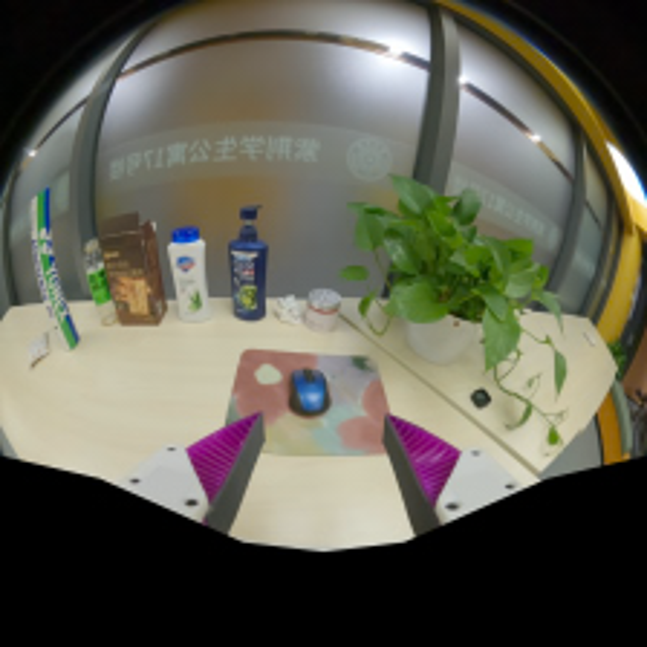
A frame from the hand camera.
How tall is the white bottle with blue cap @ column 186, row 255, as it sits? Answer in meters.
0.20
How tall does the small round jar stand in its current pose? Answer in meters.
0.07
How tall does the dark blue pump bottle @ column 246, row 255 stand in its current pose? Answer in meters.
0.23
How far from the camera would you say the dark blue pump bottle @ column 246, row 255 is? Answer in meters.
0.44
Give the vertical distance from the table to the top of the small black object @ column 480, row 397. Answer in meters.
0.02
